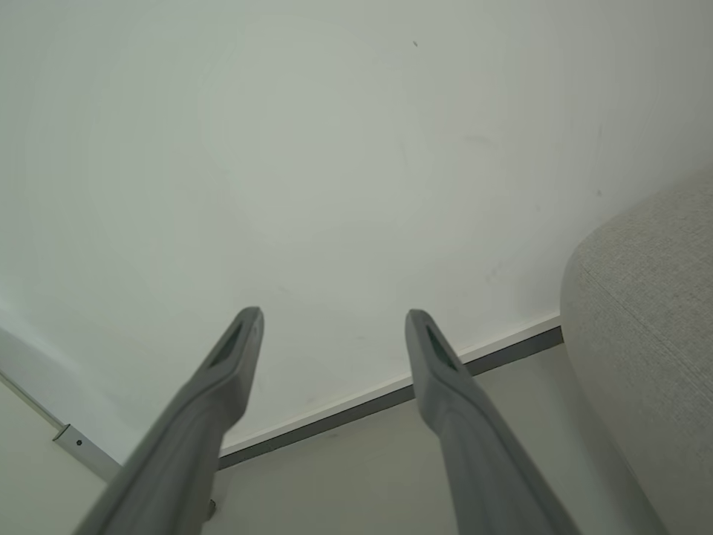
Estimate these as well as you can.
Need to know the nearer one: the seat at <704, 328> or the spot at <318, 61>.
the seat at <704, 328>
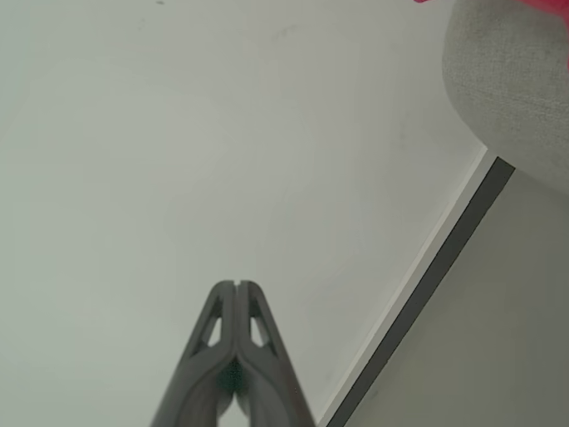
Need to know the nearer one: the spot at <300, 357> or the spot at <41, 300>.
the spot at <41, 300>
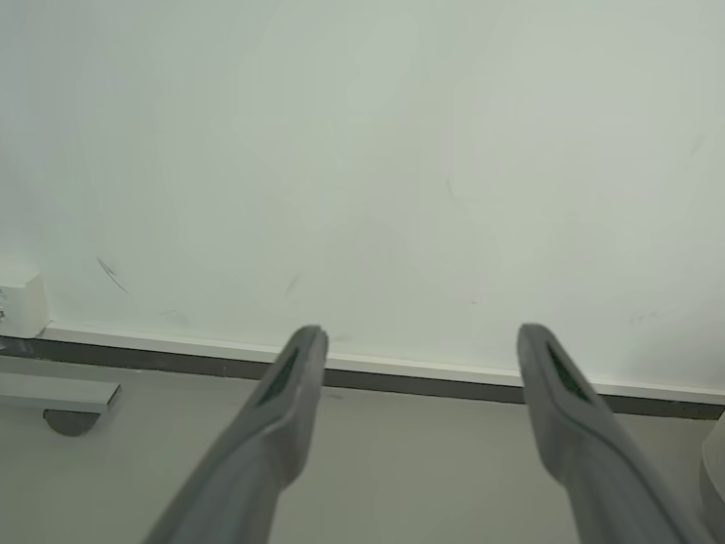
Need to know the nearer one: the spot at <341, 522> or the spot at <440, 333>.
the spot at <341, 522>
